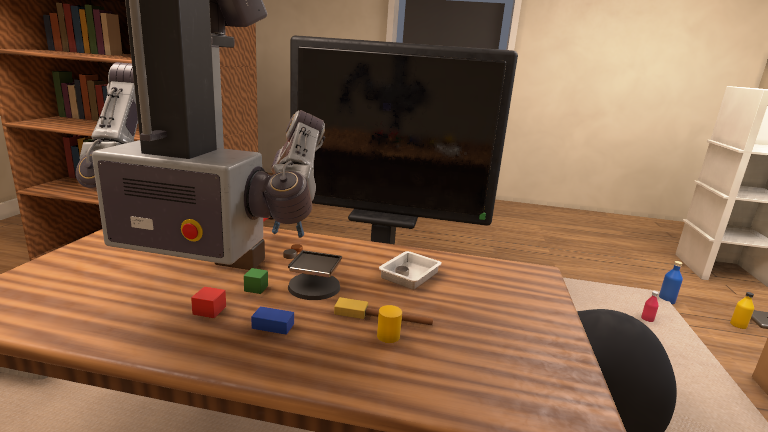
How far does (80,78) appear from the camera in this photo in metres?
2.799

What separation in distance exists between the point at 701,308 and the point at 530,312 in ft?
7.710

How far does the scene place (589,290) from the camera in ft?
9.879

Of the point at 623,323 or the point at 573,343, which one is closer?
the point at 573,343

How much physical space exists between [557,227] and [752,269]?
144.9 cm

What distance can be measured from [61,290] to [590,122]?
456.9 cm

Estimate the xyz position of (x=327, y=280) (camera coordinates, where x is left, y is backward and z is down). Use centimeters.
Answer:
(16.4, -132.4, 18.7)

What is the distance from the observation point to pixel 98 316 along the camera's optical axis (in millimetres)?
1106

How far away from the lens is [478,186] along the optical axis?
2368 millimetres

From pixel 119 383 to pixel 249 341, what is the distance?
28.0cm

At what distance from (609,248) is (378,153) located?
2.449m

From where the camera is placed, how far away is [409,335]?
3.681ft

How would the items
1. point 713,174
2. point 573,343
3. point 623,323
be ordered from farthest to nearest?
point 713,174 → point 623,323 → point 573,343

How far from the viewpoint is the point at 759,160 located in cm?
342.1

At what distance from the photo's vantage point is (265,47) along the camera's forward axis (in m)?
4.912

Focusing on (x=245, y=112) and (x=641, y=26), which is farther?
(x=641, y=26)

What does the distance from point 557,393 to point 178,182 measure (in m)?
0.884

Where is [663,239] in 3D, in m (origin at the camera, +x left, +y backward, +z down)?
(-2.522, -4.123, 0.212)

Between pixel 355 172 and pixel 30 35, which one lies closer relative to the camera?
pixel 355 172

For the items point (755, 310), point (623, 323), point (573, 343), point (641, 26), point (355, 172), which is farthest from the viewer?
point (641, 26)

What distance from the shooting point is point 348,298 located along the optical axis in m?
1.271

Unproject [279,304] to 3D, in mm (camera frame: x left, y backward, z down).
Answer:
(278, -1216, 235)

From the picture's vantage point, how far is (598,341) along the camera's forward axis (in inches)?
67.41
